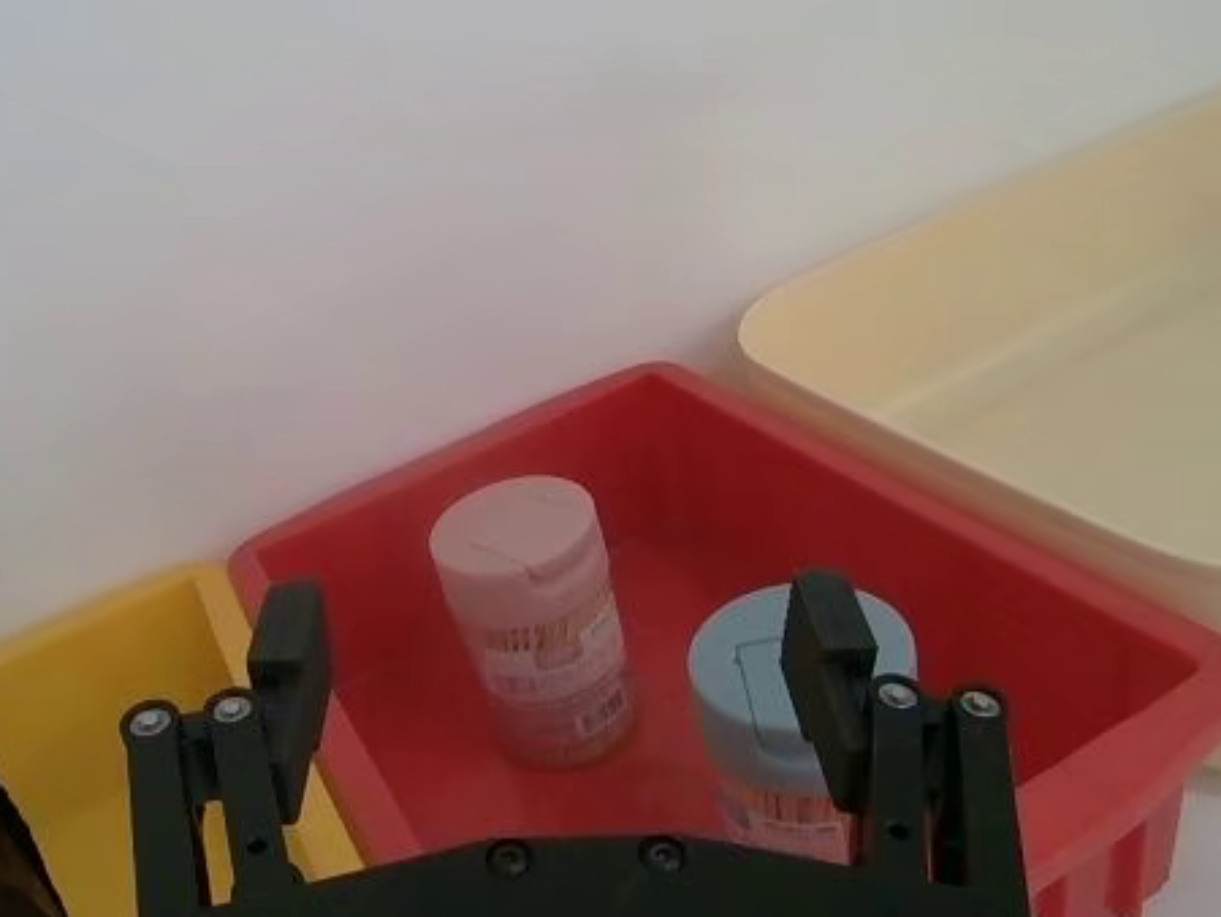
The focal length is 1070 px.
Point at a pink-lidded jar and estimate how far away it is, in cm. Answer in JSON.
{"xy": [519, 554], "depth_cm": 29.6}
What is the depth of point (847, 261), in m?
0.424
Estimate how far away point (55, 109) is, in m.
0.322
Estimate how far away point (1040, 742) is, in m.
0.266
